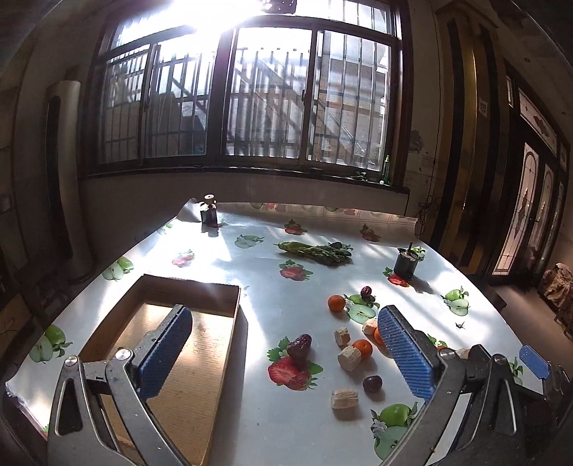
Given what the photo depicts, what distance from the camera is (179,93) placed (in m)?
1.216

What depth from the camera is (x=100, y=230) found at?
1465 millimetres

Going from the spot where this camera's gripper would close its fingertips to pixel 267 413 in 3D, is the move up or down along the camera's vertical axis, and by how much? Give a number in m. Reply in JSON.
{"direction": "down", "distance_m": 0.167}

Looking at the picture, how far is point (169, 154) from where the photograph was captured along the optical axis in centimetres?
147.4

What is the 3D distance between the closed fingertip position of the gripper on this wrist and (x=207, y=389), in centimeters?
19.9

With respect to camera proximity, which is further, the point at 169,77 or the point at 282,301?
the point at 169,77

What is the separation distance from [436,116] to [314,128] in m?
0.910

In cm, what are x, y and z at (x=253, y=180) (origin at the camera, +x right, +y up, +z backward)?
(-20.4, 38.6, -135.1)

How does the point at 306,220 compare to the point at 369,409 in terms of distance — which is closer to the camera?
the point at 369,409

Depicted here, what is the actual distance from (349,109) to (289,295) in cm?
139.4

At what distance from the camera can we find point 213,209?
71.1 centimetres

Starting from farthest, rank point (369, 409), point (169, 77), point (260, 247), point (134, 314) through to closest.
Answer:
point (169, 77) → point (260, 247) → point (134, 314) → point (369, 409)

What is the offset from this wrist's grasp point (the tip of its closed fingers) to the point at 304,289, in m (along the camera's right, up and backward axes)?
(0.038, -0.062, -0.311)

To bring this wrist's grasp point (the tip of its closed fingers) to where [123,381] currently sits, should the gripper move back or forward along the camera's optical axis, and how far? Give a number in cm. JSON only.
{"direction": "back", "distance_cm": 8.4}

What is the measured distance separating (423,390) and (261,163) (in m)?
1.505

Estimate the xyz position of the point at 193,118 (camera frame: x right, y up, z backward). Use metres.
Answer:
(-0.668, 0.896, -1.325)

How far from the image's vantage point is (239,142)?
4.600ft

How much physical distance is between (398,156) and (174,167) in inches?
60.61

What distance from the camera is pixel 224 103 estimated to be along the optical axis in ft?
4.139

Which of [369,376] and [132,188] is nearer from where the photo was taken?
[369,376]

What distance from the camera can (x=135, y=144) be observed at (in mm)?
1411

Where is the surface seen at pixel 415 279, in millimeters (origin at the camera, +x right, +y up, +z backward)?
(340, -98, -501)

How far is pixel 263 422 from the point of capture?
188mm

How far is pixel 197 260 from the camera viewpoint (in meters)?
0.503

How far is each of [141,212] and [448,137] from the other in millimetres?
2330

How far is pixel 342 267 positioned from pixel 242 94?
4.475ft

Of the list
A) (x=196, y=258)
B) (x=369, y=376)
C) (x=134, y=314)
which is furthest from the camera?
(x=196, y=258)
